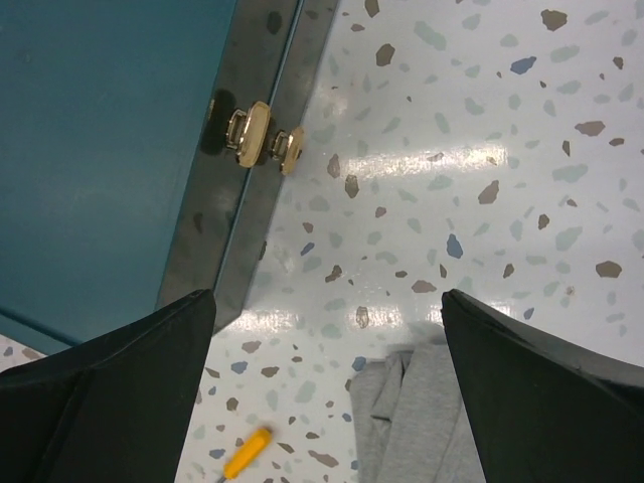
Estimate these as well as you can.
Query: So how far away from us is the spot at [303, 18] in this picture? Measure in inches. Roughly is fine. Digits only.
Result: 11
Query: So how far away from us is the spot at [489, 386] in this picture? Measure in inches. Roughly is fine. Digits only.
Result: 4
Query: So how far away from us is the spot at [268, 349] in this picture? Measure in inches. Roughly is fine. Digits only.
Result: 15
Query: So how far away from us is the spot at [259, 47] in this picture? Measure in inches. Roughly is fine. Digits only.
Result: 9
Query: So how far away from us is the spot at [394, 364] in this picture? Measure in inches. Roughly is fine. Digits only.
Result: 14
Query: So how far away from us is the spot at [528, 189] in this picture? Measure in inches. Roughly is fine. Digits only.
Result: 13
